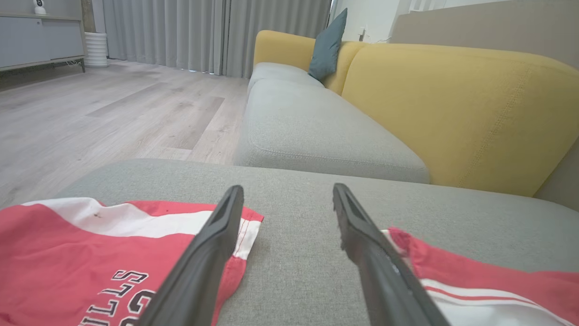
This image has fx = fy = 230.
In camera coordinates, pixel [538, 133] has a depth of 0.55 m.
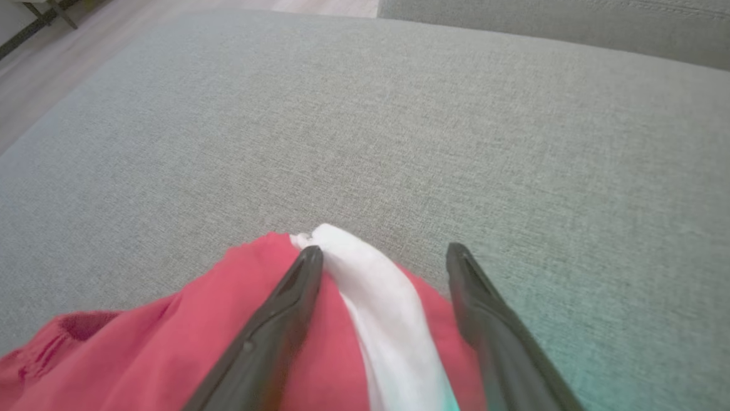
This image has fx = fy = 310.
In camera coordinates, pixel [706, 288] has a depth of 0.10 m.
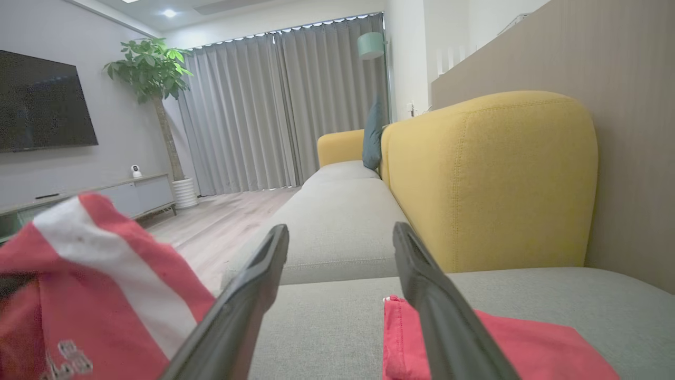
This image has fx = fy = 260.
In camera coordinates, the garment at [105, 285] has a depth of 0.20 m.
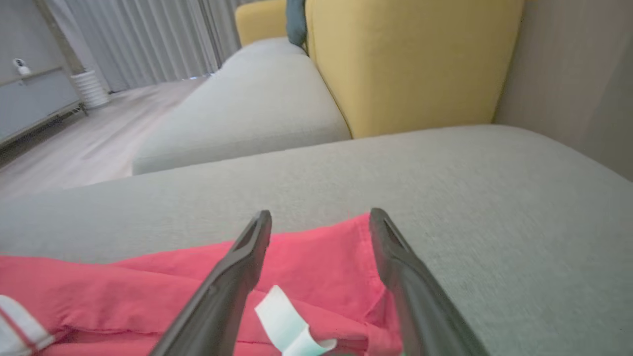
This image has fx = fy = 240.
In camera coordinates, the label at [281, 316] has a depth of 0.15 m.
